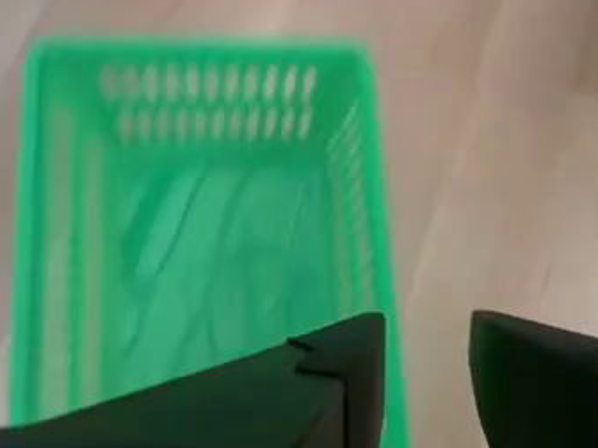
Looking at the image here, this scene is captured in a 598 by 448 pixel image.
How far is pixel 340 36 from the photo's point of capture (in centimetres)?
28.6

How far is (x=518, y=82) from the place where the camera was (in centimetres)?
28.4

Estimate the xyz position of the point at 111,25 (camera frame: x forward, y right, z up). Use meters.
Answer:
(0.278, -0.084, 0.090)

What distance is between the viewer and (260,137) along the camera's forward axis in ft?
0.809

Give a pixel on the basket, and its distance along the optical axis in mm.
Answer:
(198,242), 245 mm

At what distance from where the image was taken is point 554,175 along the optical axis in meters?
0.268

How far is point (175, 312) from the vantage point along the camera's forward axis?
23.5cm

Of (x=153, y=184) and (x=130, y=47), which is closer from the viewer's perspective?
(x=130, y=47)

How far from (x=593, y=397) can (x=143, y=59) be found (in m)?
0.186

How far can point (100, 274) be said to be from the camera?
0.767ft

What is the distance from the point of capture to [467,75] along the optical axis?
0.283 metres

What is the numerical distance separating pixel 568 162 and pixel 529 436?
22.9 centimetres

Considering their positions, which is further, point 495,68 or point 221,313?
point 495,68

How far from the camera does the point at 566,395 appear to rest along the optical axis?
6.6cm

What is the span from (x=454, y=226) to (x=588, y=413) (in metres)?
0.201

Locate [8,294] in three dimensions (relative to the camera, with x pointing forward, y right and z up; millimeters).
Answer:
(236, -111, -27)

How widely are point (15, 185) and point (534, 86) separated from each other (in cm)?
24.3
